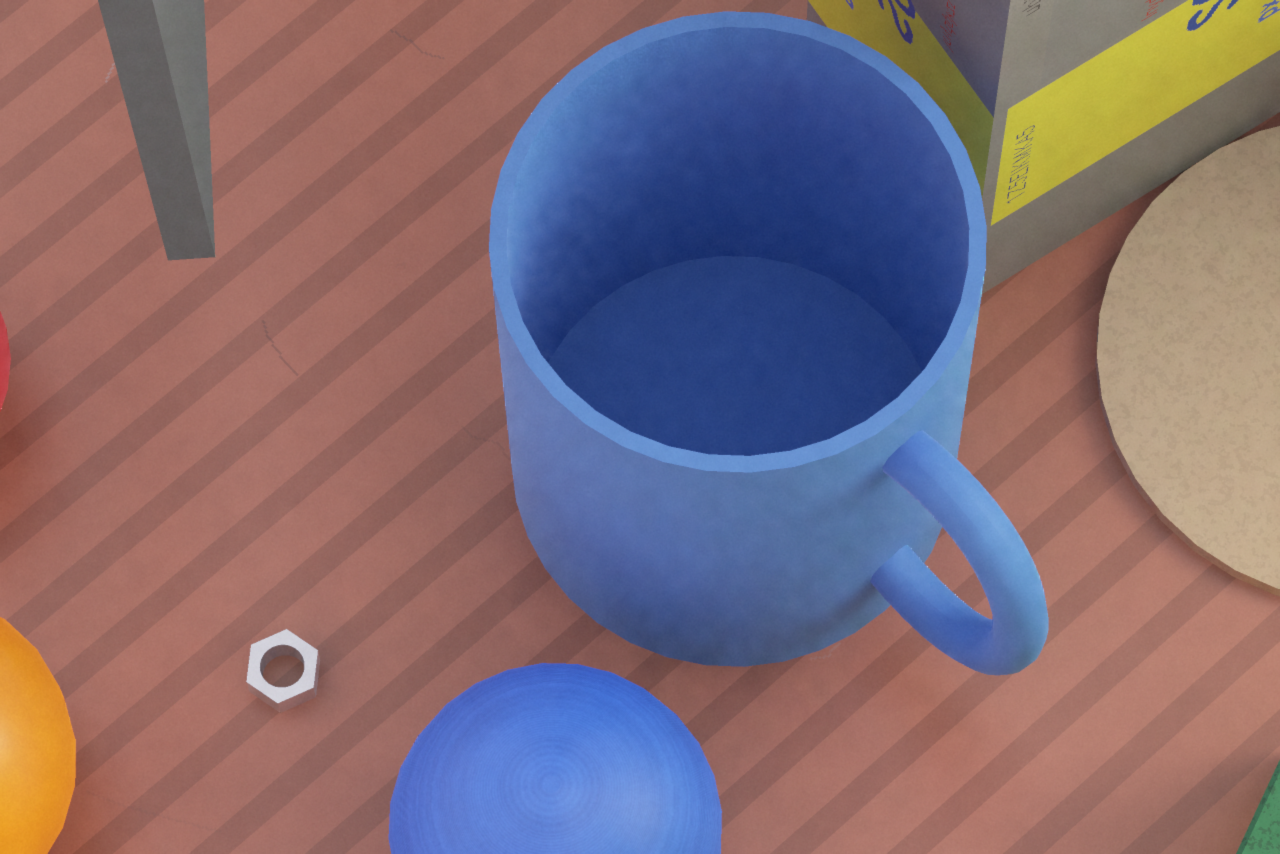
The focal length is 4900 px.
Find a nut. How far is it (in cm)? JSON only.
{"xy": [272, 651], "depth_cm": 93.8}
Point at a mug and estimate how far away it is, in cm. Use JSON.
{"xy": [750, 322], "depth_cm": 96.0}
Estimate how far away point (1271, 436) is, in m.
0.951
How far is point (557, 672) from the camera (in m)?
0.890
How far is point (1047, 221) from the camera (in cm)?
95.0
